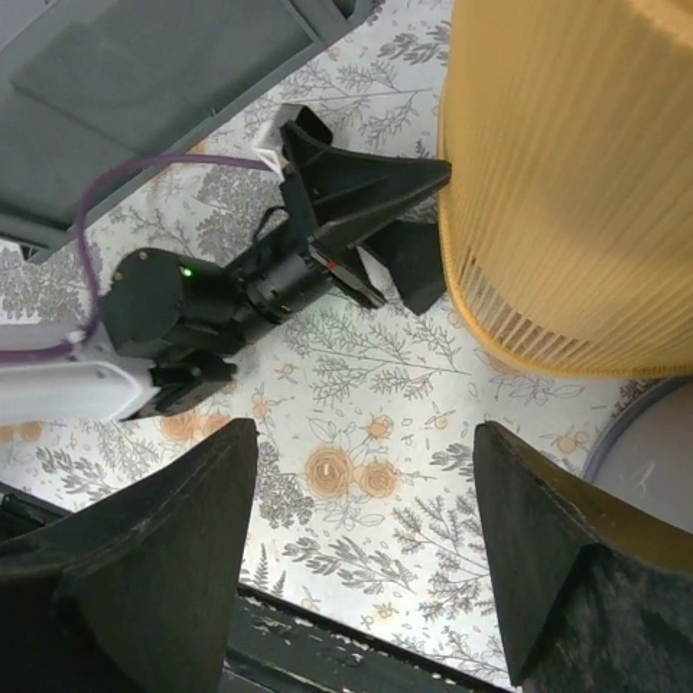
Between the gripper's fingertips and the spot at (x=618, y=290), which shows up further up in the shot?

The spot at (x=618, y=290).

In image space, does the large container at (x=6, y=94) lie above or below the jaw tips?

Above.

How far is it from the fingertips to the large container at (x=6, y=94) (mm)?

Approximately 431 mm.

